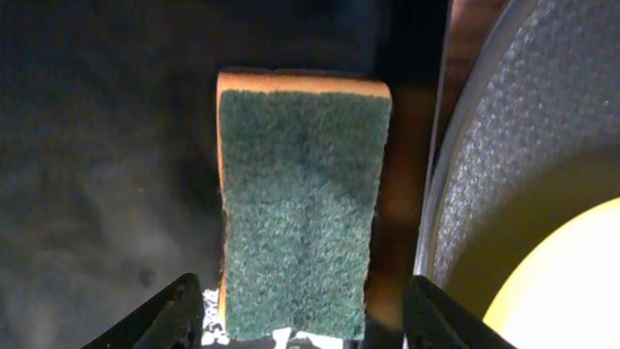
What's the range from the camera to the spot at (352,347)? 16.4cm
Depth of the spot at (399,27) from the viewer? 13.9cm
How far is the spot at (7,130) from where the picture was taken? 13.3cm
Ranking the spot at (186,158) and the spot at (130,329) by distance from the camera, which comes out farther? the spot at (186,158)
